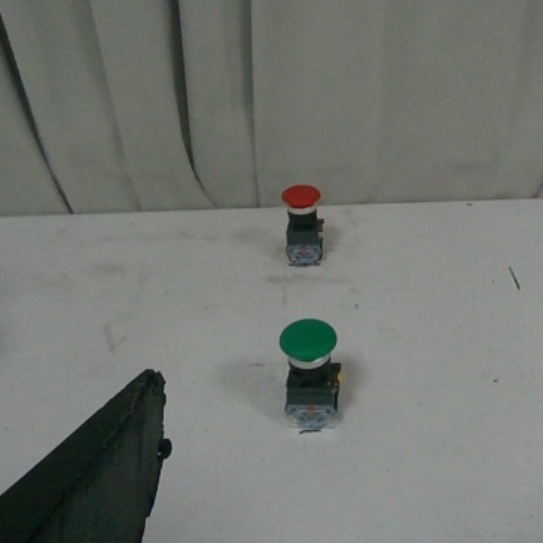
(1) fingers to the green-capped button seen at (307,339) how far
Answer in mm. Digits only.
Solution: 296
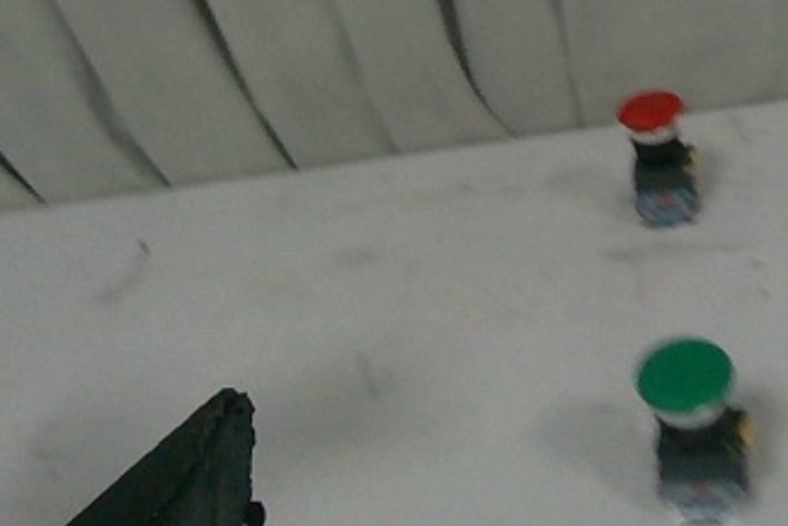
(2) fingers to the green-capped button seen at (687,376) how far
Answer in mm. Digits only.
Solution: 282
